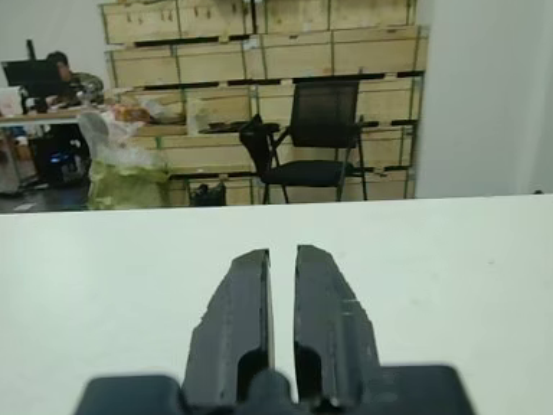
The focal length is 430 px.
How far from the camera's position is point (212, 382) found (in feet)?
0.222

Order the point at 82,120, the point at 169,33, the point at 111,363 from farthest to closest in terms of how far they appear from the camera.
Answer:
the point at 169,33
the point at 82,120
the point at 111,363

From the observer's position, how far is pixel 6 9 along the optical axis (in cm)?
419.6

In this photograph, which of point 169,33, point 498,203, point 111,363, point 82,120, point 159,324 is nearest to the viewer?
point 111,363

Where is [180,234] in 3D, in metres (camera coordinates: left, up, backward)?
(0.119, -0.034, -0.535)

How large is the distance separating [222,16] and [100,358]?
9.202ft

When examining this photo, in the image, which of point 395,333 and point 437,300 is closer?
point 395,333

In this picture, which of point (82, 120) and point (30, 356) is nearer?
point (30, 356)

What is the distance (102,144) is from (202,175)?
600 millimetres

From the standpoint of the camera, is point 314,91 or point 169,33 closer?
point 314,91

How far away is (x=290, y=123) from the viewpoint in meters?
2.754

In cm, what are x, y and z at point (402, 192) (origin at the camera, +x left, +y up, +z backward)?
(-80.0, 9.2, -274.4)

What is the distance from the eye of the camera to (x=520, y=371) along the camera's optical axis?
24.8cm

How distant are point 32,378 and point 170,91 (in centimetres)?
286.8

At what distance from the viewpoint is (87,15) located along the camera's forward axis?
4073mm

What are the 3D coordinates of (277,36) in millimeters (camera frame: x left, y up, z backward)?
(-6, 1001, -2735)

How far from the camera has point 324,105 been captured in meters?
2.450

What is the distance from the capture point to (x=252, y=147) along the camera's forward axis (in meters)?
2.434

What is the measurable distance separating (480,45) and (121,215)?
2.325 metres

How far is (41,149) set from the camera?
12.839ft

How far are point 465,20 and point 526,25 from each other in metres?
0.296

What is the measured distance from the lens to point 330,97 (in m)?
2.440

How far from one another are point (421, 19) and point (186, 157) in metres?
1.586
